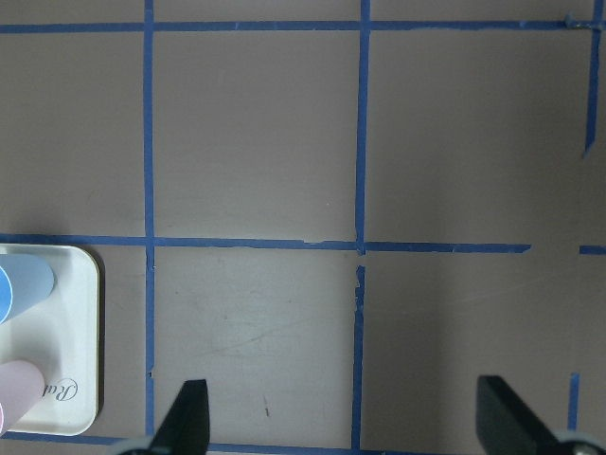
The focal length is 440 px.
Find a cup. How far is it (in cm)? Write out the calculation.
Pixel: (26, 275)
Edges: (27, 254), (27, 309)
Size in pixels = 309 - 254 = 55 px
Actual size ~ 6.2 cm
Depth = focal length * actual size / size in pixels = 440 * 6.2 / 55 = 49.6 cm
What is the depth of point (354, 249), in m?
0.490
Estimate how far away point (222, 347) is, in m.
0.505
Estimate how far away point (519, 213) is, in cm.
47.8
